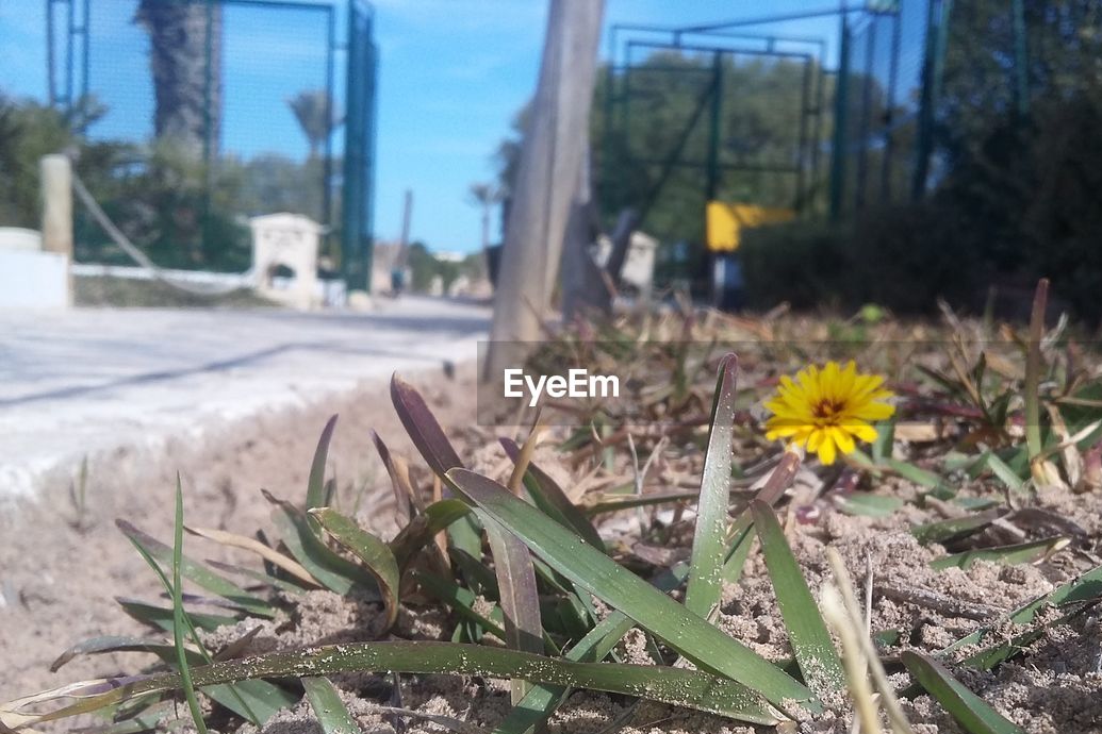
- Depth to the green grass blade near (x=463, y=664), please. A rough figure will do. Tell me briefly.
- About 194 millimeters from the camera.
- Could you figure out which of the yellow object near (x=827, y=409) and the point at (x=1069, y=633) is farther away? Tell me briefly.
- That's the yellow object near (x=827, y=409).
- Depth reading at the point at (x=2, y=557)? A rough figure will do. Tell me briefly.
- Around 275 millimeters.
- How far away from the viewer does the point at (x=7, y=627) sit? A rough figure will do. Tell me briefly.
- Its depth is about 266 millimeters.
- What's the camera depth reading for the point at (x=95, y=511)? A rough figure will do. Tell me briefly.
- It's 301 millimeters away.
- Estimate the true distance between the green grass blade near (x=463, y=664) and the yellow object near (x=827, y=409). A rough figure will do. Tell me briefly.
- Close to 118 millimeters.
